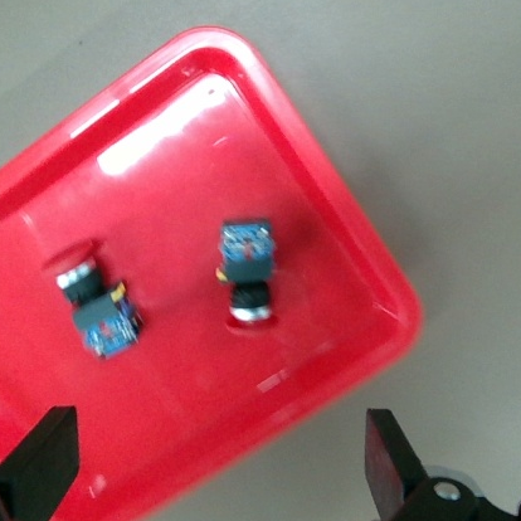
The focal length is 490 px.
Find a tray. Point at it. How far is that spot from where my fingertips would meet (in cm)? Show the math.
Where the fingertips would meet: at (223, 418), depth: about 16.4 cm
Tray: at (351, 229), depth: about 32.9 cm
Ahead = object depth - fingertip depth = 32.9 - 16.4 = 16.5 cm
Right of the fingertips: about 7.6 cm
Down from the fingertips: about -6.5 cm
Distance = sqrt(ahead^2 + right^2 + down^2) = sqrt(16.5^2 + 7.6^2 + (-6.5)^2) = 19.3 cm
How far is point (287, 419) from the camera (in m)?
0.369
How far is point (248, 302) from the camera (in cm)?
34.2
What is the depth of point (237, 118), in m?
0.336
